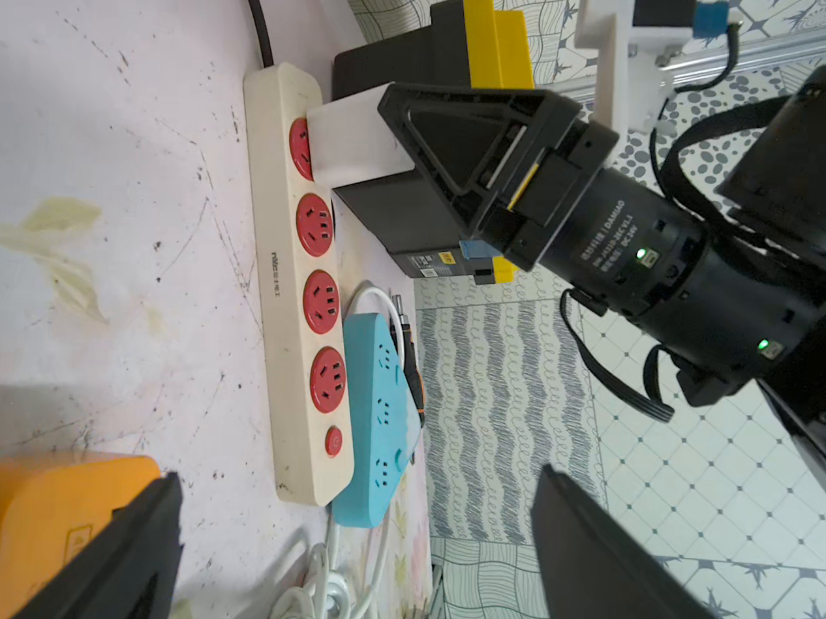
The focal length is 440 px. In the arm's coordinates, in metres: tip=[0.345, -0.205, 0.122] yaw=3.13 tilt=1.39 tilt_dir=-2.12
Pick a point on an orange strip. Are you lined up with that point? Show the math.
Orange strip: pixel (14, 522)
Spot straight below the gripper: (96, 506)
Error right in the image ≈ -0.021 m
Error up in the image ≈ -0.003 m
Image right, in the arm's axes = (cos(yaw), sin(yaw)) = (cos(3.13), sin(3.13)) = (-1.000, 0.012)
Image up, in the arm's axes = (-sin(yaw), cos(yaw)) = (-0.012, -1.000)
Move = error right × image right + error up × image up = -0.021 × (-1.000, 0.012) + (-0.003) × (-0.012, -1.000) = (0.021, 0.003) m
Target = tip + move = (0.345, -0.205) + (0.021, 0.003) = (0.366, -0.202) m
Length of the move = √(0.021² + 0.003²) = 0.021 m
Lined up (within 0.02 m)? 0.021 ≥ 0.02, so no
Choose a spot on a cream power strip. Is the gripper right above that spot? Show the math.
Cream power strip: pixel (291, 293)
Spot straight below the gripper: (96, 506)
Error right in the image ≈ 0.103 m
Error up in the image ≈ 0.107 m
Image right, in the arm's axes = (cos(yaw), sin(yaw)) = (cos(3.13), sin(3.13)) = (-1.000, 0.012)
Image up, in the arm's axes = (-sin(yaw), cos(yaw)) = (-0.012, -1.000)
Move = error right × image right + error up × image up = 0.103 × (-1.000, 0.012) + 0.107 × (-0.012, -1.000) = (-0.104, -0.106) m
Target = tip + move = (0.345, -0.205) + (-0.104, -0.106) = (0.241, -0.311) m
Length of the move = √((-0.104)² + (-0.106)²) = 0.148 m
Lined up (within 0.02 m)? 0.148 ≥ 0.02, so no
